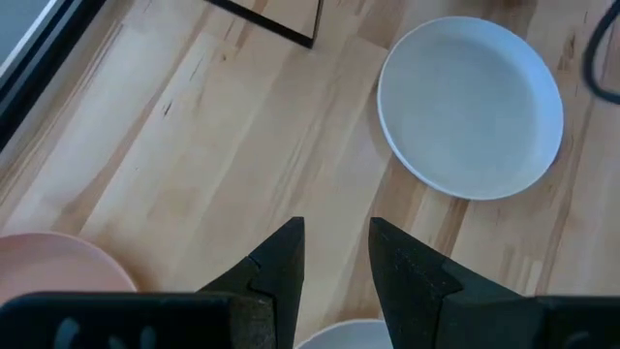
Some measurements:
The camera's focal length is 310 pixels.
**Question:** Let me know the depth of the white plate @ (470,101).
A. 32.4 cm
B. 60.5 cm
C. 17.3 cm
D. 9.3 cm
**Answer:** A.

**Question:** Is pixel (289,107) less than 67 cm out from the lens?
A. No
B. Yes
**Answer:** B.

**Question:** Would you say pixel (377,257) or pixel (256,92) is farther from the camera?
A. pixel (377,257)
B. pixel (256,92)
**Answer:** B.

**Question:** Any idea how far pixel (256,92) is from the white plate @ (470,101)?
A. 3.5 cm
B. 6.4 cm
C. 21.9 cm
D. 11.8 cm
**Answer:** C.

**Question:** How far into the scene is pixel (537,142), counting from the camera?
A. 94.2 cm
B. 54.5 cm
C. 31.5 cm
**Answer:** C.

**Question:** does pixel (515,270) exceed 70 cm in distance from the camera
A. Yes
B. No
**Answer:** B.

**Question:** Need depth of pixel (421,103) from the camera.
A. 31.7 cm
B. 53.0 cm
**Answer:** A.

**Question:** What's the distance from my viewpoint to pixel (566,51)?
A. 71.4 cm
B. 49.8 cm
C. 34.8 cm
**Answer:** C.

